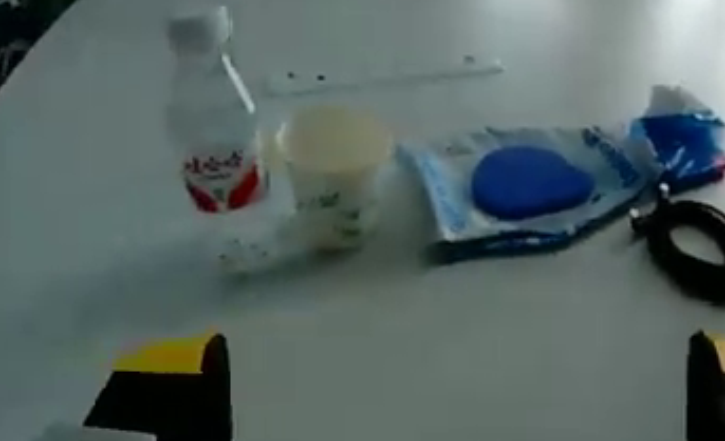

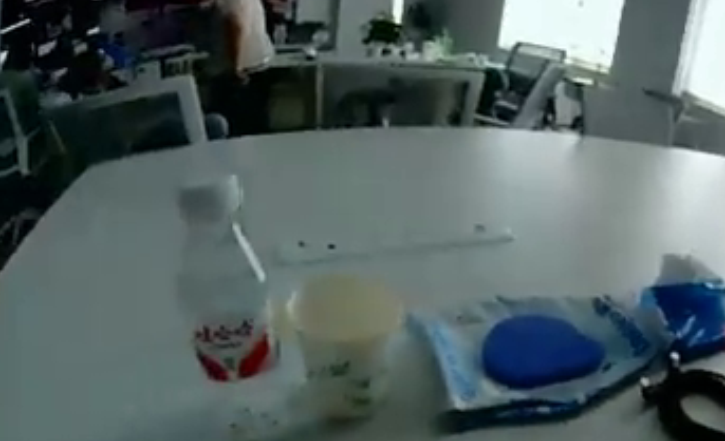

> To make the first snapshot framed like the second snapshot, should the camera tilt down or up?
Up.
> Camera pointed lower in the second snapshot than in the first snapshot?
No.
